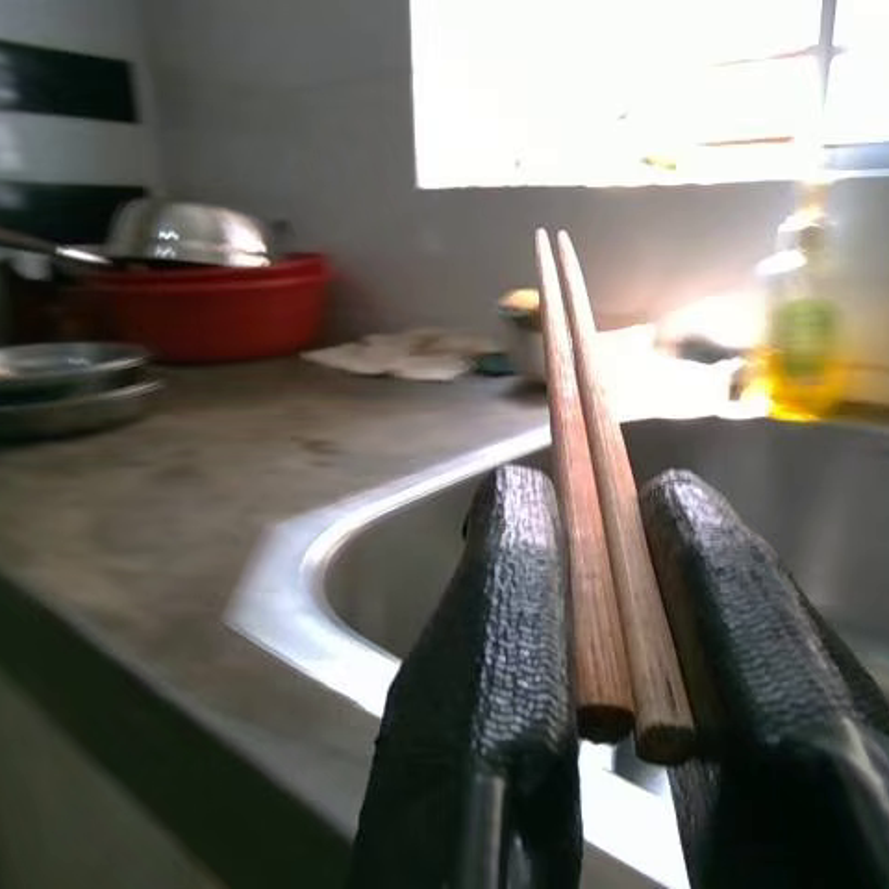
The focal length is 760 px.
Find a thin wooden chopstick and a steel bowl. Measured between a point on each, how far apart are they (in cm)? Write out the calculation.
Thin wooden chopstick: at (599, 652), depth: about 7.1 cm
Steel bowl: at (154, 230), depth: about 85.2 cm
Difference in the image plane: about 50.1 cm
Depth difference = 85.2 - 7.1 = 78.1 cm
Straight-line distance = sqrt(difference in the image plane^2 + depth difference^2) = sqrt(50.1^2 + 78.1^2) = 92.8 cm
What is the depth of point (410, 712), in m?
0.061
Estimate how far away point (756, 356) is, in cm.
62.5
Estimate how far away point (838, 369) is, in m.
0.605
